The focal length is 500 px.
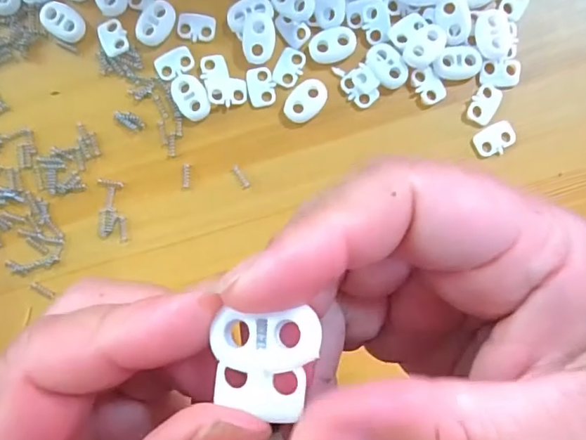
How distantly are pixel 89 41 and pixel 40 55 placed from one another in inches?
0.99

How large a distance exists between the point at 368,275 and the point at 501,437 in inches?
1.59

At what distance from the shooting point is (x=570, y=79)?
9.41 inches

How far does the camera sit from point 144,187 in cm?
24.1

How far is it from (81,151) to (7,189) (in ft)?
0.133

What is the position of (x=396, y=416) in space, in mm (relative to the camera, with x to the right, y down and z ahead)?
(18, 35, 89)

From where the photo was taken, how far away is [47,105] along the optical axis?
24.3 centimetres

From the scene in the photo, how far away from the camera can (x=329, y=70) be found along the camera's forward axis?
24.0cm

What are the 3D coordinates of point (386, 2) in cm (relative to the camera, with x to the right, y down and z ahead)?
(4.4, -10.3, 23.7)

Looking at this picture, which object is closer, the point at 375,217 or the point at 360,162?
the point at 375,217

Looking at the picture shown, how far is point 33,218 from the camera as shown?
242 millimetres

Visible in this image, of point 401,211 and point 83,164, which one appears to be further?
point 83,164

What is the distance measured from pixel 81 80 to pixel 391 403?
0.718 ft

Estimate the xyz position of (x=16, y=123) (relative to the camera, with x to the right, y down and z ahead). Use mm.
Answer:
(-134, -47, 243)

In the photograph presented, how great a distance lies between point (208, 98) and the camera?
0.237 m

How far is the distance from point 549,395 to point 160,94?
0.206 m

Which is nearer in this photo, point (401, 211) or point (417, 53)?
point (401, 211)

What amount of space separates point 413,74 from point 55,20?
0.563 feet

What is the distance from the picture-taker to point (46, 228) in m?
0.242

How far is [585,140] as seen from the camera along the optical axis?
0.237 metres

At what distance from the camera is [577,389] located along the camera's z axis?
0.097 metres
